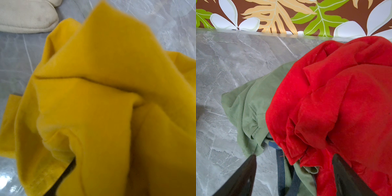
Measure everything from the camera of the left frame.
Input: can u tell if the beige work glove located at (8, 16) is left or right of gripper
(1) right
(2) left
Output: 2
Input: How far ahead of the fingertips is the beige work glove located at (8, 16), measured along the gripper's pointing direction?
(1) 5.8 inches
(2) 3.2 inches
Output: 2
